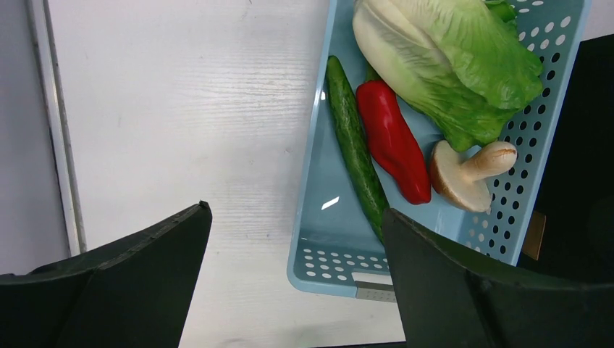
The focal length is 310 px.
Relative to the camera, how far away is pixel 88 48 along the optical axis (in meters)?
0.309

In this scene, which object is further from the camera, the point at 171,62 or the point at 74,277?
the point at 171,62

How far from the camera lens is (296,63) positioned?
32.4 centimetres

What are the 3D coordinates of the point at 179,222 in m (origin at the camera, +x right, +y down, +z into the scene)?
(-0.047, 0.017, 0.117)

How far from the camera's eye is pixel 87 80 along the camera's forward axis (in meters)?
0.315

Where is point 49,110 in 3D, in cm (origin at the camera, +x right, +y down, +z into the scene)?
(-26.9, -7.1, 32.6)

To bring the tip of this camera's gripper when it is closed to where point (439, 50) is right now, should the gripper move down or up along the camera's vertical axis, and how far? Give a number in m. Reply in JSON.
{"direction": "up", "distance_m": 0.114}

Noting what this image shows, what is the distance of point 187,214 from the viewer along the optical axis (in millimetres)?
128

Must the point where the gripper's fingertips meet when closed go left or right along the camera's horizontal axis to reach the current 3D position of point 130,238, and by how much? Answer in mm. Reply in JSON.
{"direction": "left", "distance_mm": 52}

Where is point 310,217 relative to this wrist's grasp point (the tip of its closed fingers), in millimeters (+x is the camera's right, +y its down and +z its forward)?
(11, 26, 198)

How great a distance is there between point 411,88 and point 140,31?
26.9 cm

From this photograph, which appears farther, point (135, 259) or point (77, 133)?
point (77, 133)

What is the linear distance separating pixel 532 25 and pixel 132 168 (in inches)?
16.62

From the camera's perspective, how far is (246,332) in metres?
0.373

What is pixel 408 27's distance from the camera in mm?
238

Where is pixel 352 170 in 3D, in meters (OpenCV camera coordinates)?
(0.048, -0.008, 0.319)

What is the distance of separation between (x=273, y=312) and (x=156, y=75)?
293 millimetres

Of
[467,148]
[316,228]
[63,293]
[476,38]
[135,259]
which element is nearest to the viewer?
[63,293]

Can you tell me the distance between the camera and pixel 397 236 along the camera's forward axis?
4.95 inches

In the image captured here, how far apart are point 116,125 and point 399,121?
0.945 ft

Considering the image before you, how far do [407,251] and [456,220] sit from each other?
0.282m

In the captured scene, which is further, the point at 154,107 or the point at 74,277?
the point at 154,107

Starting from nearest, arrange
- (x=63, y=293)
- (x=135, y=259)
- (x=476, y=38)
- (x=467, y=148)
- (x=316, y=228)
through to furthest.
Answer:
(x=63, y=293), (x=135, y=259), (x=476, y=38), (x=467, y=148), (x=316, y=228)

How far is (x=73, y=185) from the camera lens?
33.5cm

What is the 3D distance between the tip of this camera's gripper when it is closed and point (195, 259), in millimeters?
48

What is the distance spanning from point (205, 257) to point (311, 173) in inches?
6.06

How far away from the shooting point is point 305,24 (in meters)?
0.318
